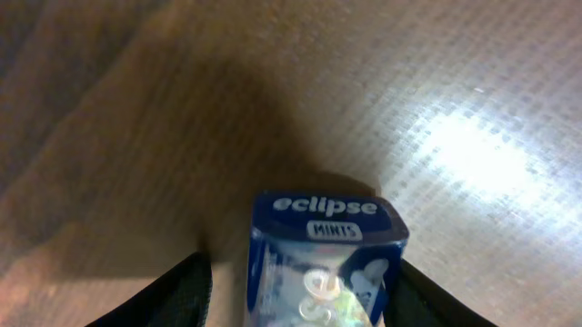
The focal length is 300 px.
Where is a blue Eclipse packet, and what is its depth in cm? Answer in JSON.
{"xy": [328, 240], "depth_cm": 7.1}
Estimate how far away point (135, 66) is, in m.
0.073
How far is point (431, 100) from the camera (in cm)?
8.0
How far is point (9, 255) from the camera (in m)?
0.093
